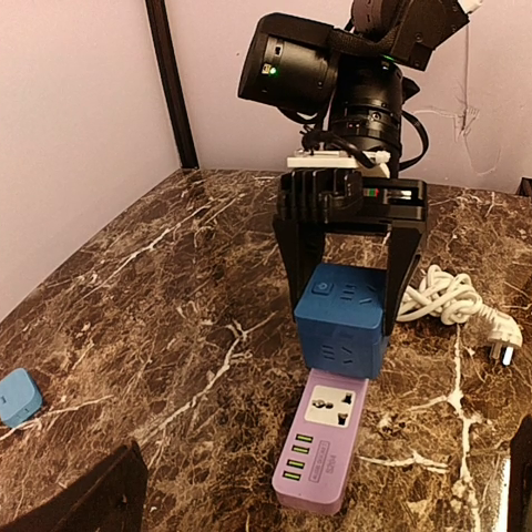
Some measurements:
Under 300 mm from my fingertips to the dark blue cube block seen at [340, 305]? (Y/N)
Answer:
Y
Checking alignment with the small teal block seen at [18, 399]: does the arm go left or right?
Answer:
It's left for the small teal block seen at [18, 399].
The small teal block seen at [18, 399]: how far in front of the fingers, along the direction the hand points?
Answer:
Around 168 mm forward.
